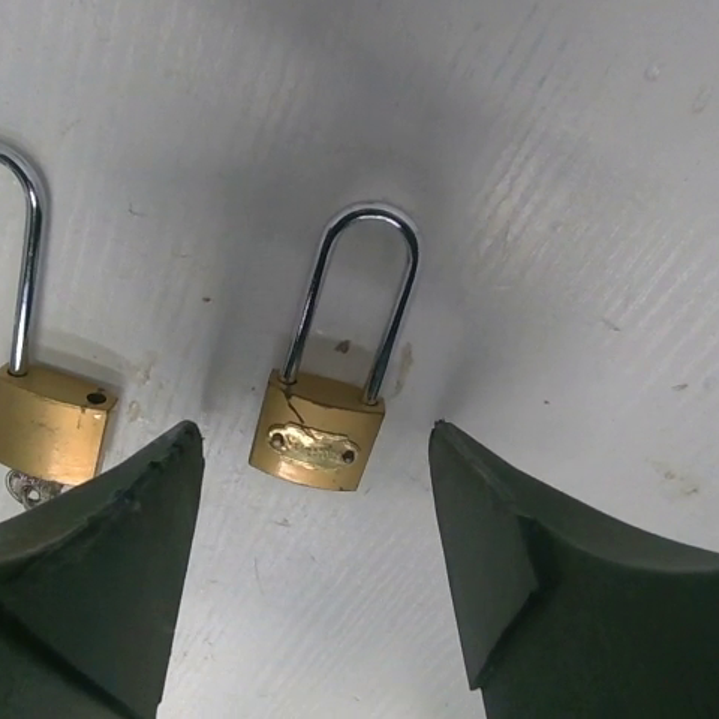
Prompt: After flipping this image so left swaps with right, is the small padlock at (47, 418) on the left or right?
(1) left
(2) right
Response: (2)

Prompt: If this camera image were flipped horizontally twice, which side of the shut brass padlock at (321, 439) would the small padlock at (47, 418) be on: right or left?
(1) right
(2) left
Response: (2)

